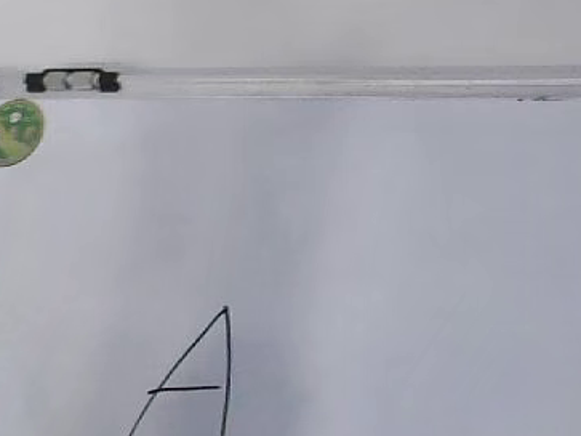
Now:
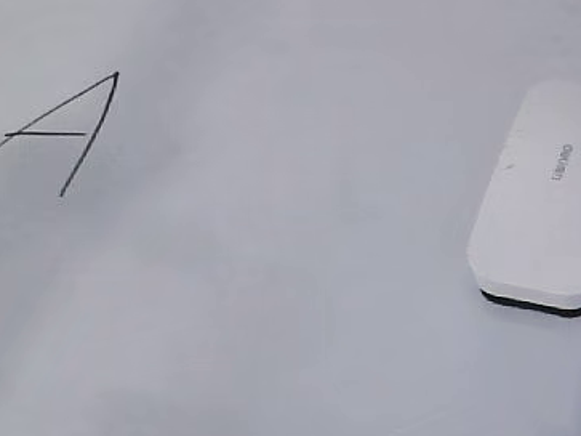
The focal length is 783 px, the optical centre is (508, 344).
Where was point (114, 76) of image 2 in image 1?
[224, 311]
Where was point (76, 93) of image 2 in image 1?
[196, 337]
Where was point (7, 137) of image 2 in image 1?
[151, 394]
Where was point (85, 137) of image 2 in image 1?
[221, 390]
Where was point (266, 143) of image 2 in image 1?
[383, 386]
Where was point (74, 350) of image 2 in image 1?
out of view
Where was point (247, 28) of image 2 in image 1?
[332, 237]
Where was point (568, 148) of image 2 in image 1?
out of view
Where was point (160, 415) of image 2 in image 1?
out of view
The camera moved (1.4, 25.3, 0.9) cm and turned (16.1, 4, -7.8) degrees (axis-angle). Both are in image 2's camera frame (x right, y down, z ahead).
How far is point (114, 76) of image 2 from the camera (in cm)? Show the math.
Match in image 1: (224, 311)
Lens distortion: small
With the camera's turn undone = (224, 311) rotated by (-16.1, -4, 7.8) degrees = (146, 491)
Disparity in y = 491 - 76 = 415 px
Pixels from centre = 491 - 344 = 147 px
Depth = (focal length · move down - pixels from centre · move ahead) / disparity = (783 · 25.3 - 147 · 0.9) / 415 = (19809.9 - 132.3) / 415 = 19677.6 / 415 = 47.4 cm
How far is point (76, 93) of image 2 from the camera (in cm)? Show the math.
Match in image 1: (196, 337)
Lens distortion: small
With the camera's turn undone = (196, 337) rotated by (-16.1, -4, 7.8) degrees = (108, 515)
Disparity in y = 515 - 93 = 422 px
Pixels from centre = 515 - 344 = 171 px
Depth = (focal length · move down - pixels from centre · move ahead) / disparity = (783 · 25.3 - 171 · 0.9) / 422 = (19809.9 - 153.9) / 422 = 19656 / 422 = 46.6 cm
